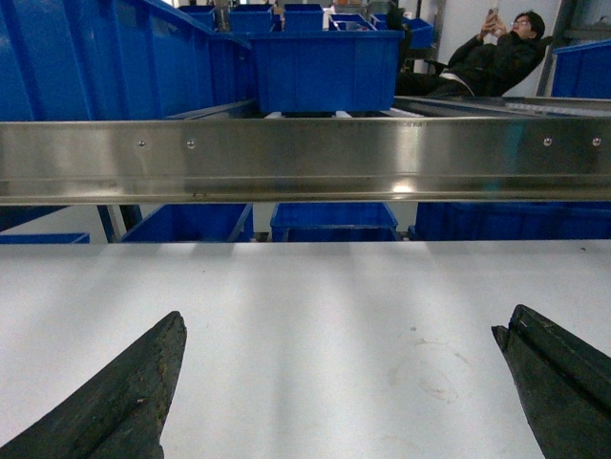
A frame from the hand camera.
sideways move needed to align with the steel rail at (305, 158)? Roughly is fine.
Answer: 2 centimeters left
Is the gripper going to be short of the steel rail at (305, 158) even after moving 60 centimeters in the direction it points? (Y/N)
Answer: N
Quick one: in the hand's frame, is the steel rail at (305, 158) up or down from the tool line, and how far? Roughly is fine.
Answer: 8 centimeters down
